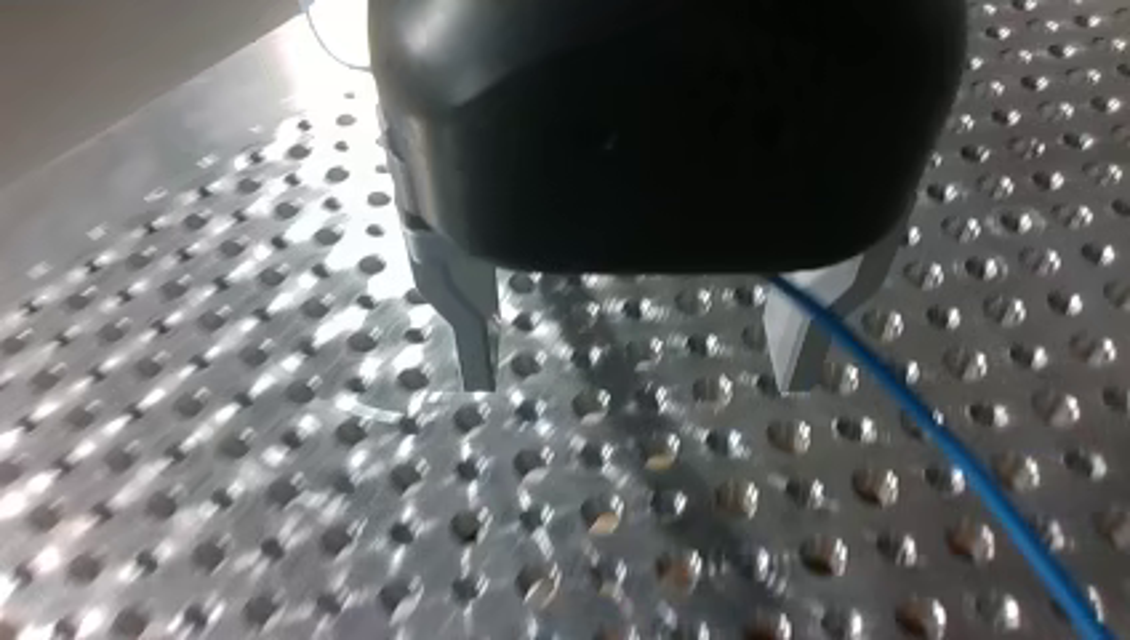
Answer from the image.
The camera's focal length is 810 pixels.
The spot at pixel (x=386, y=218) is 0 inches above the work surface.
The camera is 6 inches above the work surface.
